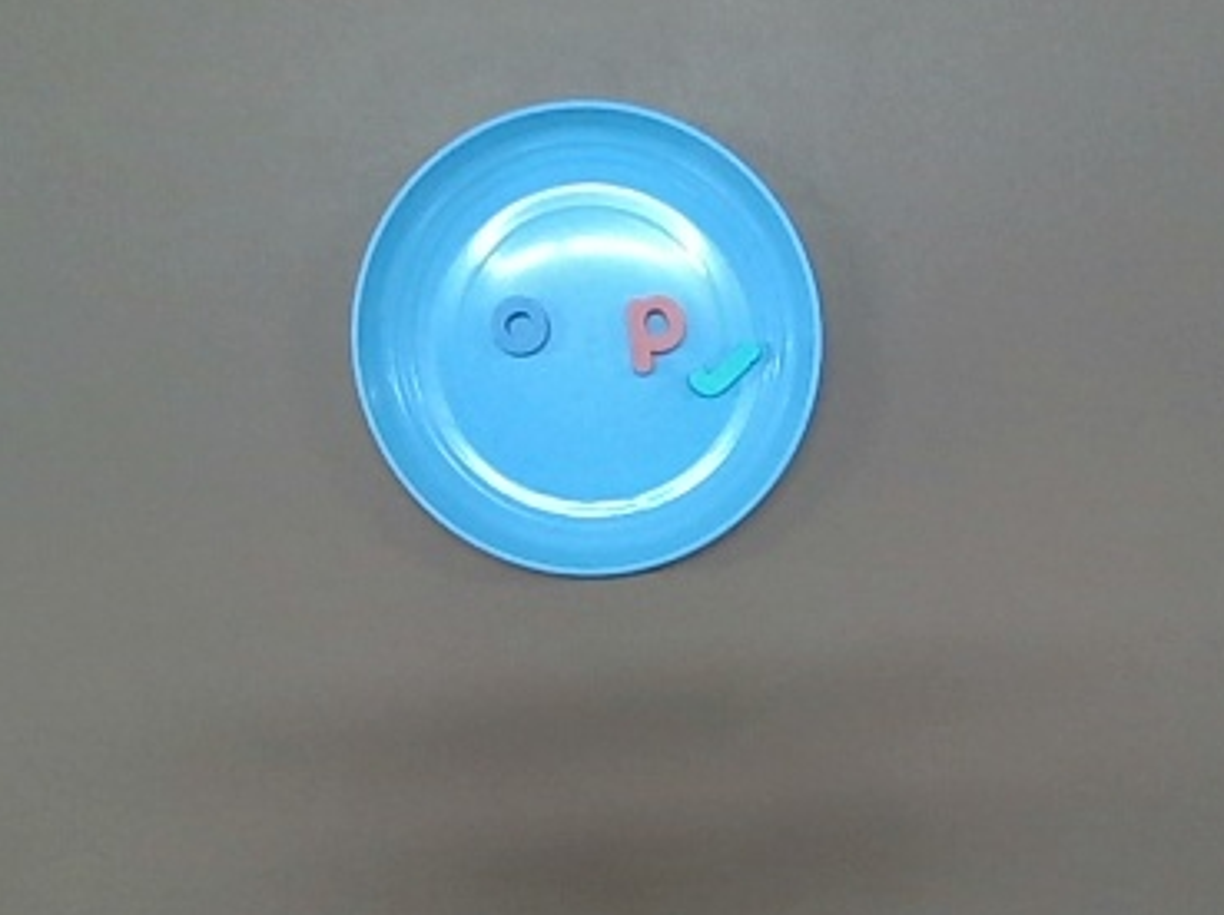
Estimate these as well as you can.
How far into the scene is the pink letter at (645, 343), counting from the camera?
It's about 56.0 cm away.
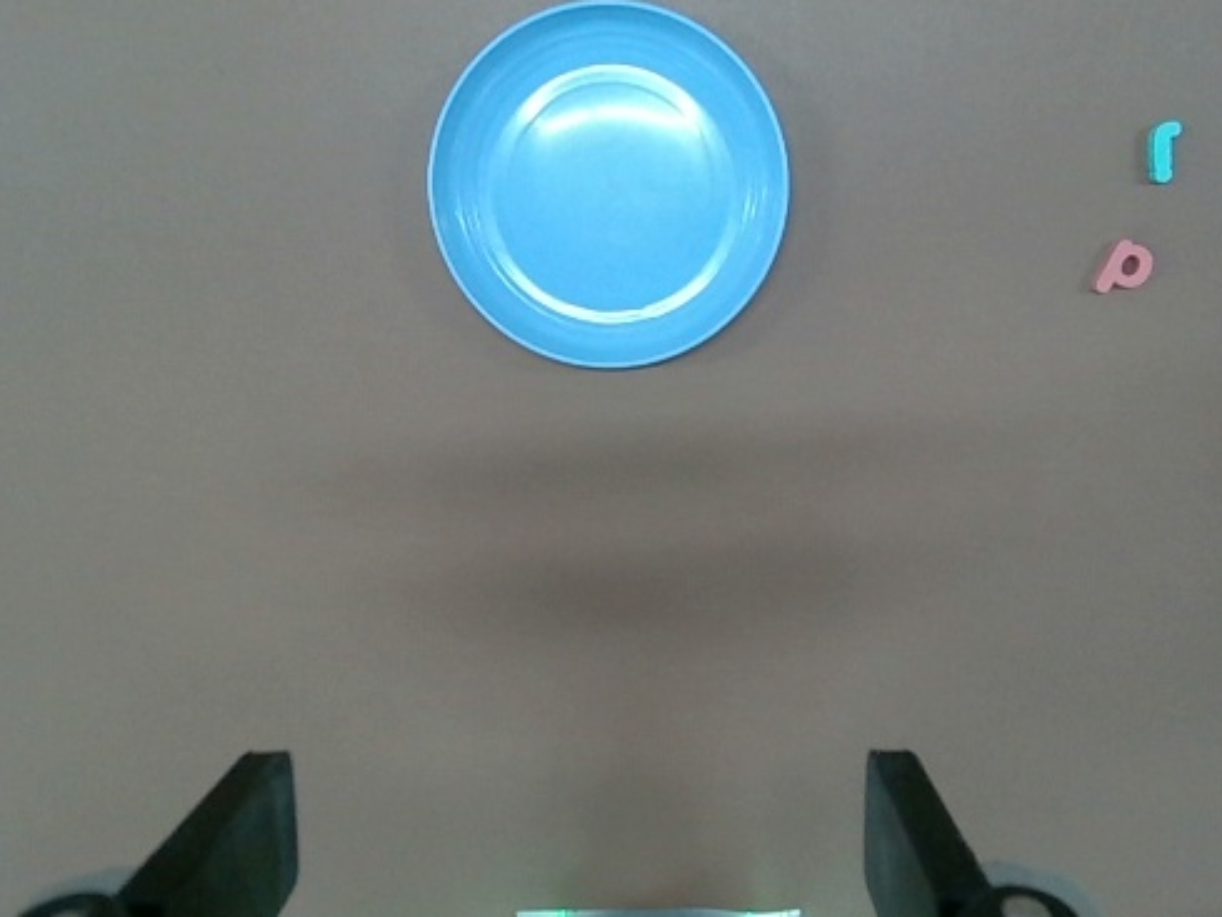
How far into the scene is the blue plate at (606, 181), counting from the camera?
It's about 54.8 cm away.
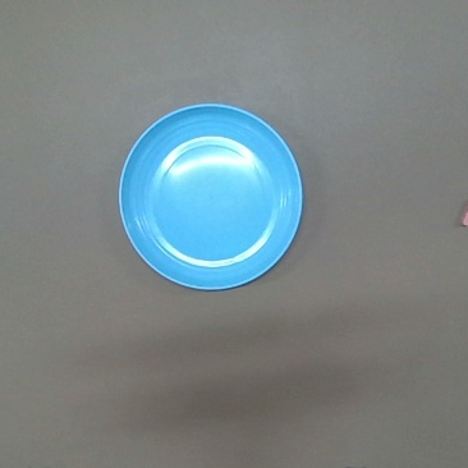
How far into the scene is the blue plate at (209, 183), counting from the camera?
It's about 55.1 cm away.
